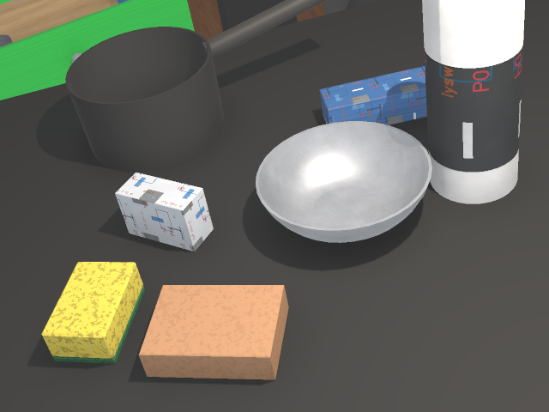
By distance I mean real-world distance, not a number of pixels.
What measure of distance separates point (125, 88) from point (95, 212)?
0.214 meters

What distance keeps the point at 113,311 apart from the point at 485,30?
1.316 feet

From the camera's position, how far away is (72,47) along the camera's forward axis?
168.9cm

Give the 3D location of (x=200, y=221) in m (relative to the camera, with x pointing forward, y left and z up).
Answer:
(0.823, 0.074, -0.015)

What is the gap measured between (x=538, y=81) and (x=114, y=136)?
492 mm

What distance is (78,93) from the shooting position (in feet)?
3.208

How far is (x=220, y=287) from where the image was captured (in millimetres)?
739

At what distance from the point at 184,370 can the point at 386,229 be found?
0.736ft

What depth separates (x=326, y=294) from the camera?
0.754 metres

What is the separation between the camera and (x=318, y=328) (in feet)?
2.378

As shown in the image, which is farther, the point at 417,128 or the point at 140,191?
the point at 417,128

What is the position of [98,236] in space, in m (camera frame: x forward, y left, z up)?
(0.869, 0.185, -0.032)

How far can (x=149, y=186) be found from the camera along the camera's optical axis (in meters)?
0.829

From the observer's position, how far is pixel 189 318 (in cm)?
71.5

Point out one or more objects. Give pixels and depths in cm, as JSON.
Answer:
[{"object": "bowl", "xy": [344, 180], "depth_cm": 87.0}]

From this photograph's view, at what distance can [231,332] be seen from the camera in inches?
27.38

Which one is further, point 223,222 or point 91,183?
point 91,183

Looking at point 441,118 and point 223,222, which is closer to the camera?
point 441,118
